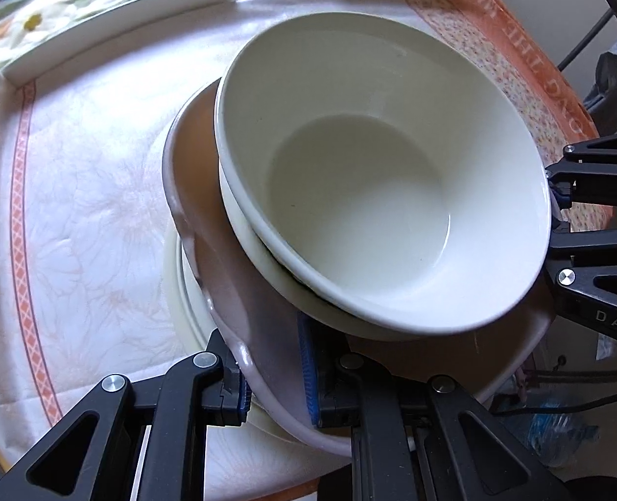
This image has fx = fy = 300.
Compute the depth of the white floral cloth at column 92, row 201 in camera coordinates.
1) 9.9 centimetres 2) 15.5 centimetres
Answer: 2
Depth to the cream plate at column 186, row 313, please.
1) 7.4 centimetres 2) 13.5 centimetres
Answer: 2
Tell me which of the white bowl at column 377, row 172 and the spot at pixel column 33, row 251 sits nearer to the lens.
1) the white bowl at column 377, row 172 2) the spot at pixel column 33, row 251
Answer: 1
